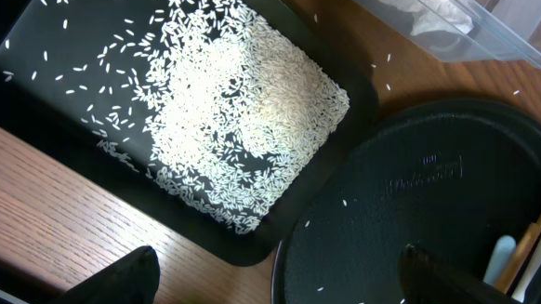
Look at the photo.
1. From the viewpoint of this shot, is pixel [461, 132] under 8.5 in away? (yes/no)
No.
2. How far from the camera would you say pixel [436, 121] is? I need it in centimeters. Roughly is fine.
29
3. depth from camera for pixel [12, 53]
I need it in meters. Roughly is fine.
0.23
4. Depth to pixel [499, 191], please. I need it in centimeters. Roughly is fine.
32
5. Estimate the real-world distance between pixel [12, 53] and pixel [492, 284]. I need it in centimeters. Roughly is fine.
52
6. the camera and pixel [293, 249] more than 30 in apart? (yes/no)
No.
